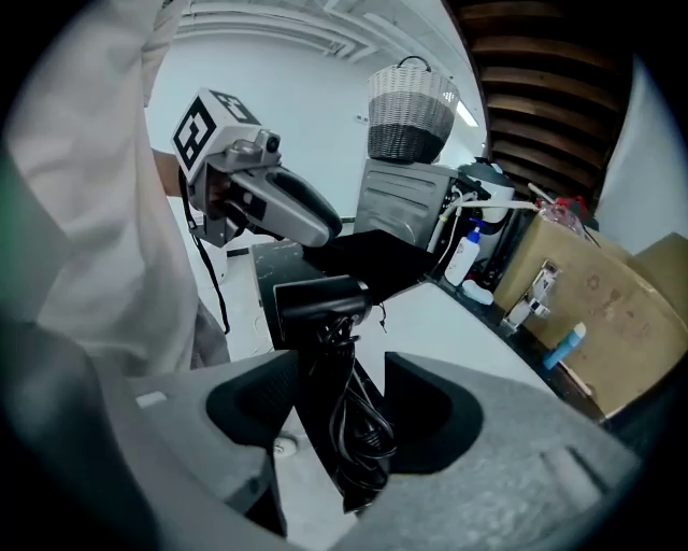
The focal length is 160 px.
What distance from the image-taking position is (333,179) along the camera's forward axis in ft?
6.545

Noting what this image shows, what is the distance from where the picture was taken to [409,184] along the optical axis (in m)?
0.619

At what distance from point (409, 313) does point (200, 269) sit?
5.532 ft

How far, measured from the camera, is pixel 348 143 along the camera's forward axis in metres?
1.790

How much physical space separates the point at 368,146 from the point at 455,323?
81.7 centimetres

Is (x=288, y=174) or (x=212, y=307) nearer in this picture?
(x=288, y=174)

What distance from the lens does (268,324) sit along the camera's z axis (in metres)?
0.214

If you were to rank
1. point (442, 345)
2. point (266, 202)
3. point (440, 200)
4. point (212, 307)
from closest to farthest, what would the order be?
point (266, 202)
point (442, 345)
point (440, 200)
point (212, 307)

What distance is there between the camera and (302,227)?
0.444ft

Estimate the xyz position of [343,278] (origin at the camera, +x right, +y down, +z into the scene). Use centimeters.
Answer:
(0.5, 0.8, 21.0)

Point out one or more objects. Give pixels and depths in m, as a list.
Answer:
- black cloth bag [370, 255]: 0.432 m
- black hair dryer [317, 299]: 0.175 m

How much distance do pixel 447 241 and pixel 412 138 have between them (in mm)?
448

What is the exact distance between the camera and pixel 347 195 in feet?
7.330

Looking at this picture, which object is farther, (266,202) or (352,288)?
(352,288)

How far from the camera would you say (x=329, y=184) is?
201.2 centimetres

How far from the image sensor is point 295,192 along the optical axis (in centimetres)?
17.0

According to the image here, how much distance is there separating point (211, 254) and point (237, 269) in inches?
18.52

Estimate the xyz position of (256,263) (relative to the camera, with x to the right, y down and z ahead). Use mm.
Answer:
(-181, -20, 330)
